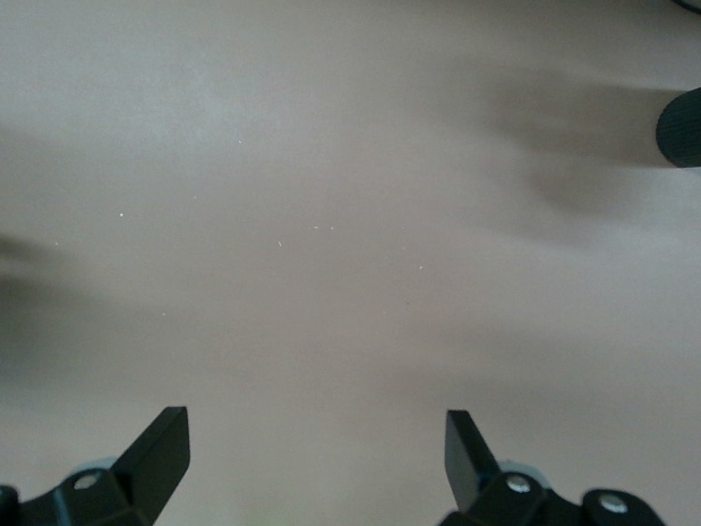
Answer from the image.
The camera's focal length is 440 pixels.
- Could you estimate how far the point at 381,166 is from the camera, in cm? Answer in a sentence.
- The point at 381,166 has a depth from the camera of 57.1 cm.
- Could you estimate how far the point at 214,229 is from the camera, in cm? Answer in a sentence.
- The point at 214,229 has a depth from the camera of 59.1 cm.
- Could you estimate how far the point at 409,483 is from the camera, in cm? Answer in a sentence.
- The point at 409,483 has a depth from the camera of 64.3 cm.
- Could you estimate how far the point at 41,397 is from the camera, in cm? Answer in a sentence.
- The point at 41,397 has a depth from the camera of 63.8 cm.
- Could you estimate how far the point at 633,392 is from the camera, in cm? Answer in a sentence.
- The point at 633,392 has a depth from the camera of 61.1 cm.
- Could you estimate how far the point at 584,391 is from the camera, in cm? Answer in a sentence.
- The point at 584,391 has a depth from the camera of 61.3 cm.
- what is distance of the point at 68,483 to the camera
Measure in cm. Answer in a sentence.
- The distance from the camera to the point at 68,483 is 10.6 cm.
